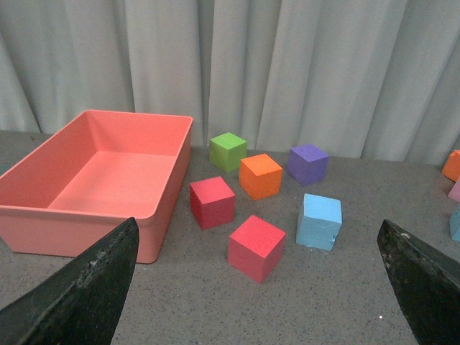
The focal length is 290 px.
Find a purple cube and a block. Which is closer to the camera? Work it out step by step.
Purple cube: at (307, 162), depth ≈ 58.4 cm
Block: at (256, 244), depth ≈ 39.4 cm
Depths: 39.4 < 58.4
Closer to the camera: block
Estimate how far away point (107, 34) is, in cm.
61.1
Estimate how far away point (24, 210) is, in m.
0.364
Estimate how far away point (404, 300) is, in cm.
8.7
